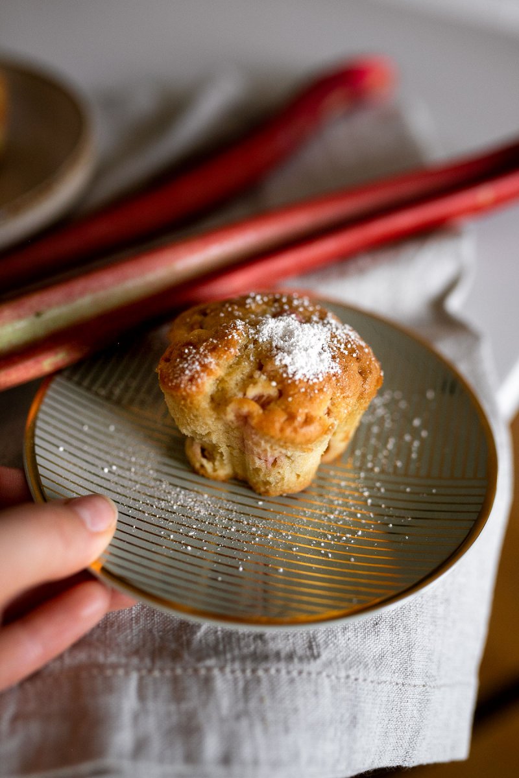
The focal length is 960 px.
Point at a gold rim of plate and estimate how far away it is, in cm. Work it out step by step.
Pixel: (304, 514)
Edges: (32, 491), (491, 498)
Size in the image = √((491 − 32)² + (498 − 491)²) = 459 px
Real size ≈ 13.5 cm
Depth = focal length × real size / size in the image = 960 × 13.5 / 459 = 28.2 cm
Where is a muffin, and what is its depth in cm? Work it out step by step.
Pixel: (266, 388)
Edges: (159, 380), (374, 396)
Size in the image = √((374 − 159)² + (396 − 380)²) = 216 px
Real size ≈ 6.4 cm
Depth = focal length × real size / size in the image = 960 × 6.4 / 216 = 28.4 cm
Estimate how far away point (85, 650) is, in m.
0.272
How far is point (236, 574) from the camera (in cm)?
26.6
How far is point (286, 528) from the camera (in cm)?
28.2
